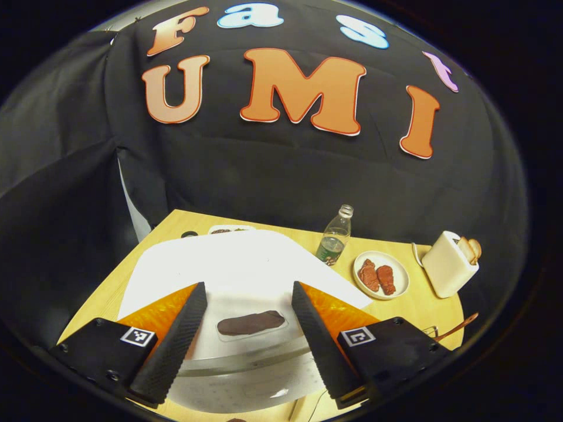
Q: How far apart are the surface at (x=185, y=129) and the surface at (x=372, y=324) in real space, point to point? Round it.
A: Around 71 centimetres.
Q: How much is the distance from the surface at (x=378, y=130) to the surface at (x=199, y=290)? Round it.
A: Around 61 centimetres.
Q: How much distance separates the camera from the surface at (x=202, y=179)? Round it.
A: Around 65 centimetres.
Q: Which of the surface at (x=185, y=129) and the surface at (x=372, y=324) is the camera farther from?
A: The surface at (x=185, y=129).
